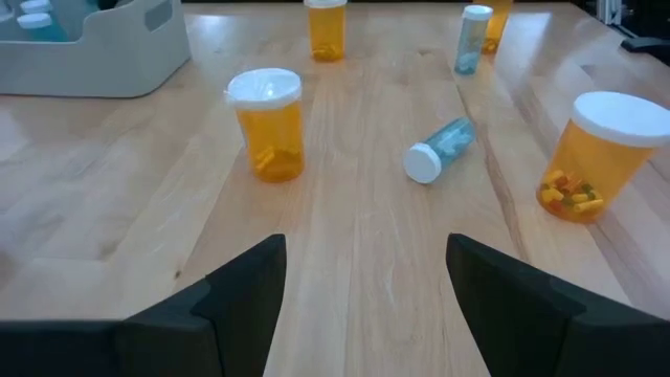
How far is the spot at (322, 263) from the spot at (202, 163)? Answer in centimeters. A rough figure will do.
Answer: 13 cm
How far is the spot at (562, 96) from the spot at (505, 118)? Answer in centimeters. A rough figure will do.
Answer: 8 cm
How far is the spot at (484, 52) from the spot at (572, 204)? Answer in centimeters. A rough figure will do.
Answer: 26 cm
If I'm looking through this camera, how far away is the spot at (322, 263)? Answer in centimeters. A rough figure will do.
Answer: 19 cm
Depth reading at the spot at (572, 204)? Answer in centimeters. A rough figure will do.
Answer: 20 cm
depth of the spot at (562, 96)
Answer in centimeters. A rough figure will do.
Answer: 32 cm
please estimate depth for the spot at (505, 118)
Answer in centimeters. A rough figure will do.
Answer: 29 cm
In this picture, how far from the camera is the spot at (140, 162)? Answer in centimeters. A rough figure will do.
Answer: 26 cm
